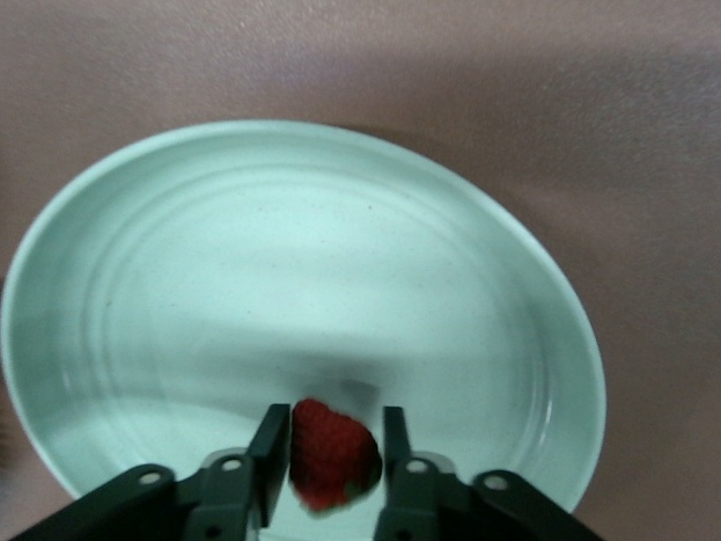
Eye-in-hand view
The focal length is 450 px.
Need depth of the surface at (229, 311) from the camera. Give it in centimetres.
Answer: roughly 15.8 centimetres
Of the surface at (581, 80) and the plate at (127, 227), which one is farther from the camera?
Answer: the plate at (127, 227)
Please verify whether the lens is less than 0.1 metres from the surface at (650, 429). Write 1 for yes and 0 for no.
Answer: 0
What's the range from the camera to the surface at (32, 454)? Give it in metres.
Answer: roughly 0.210 metres
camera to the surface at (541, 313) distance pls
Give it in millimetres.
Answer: roughly 132 millimetres
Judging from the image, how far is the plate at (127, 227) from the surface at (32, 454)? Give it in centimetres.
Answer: roughly 14.6 centimetres
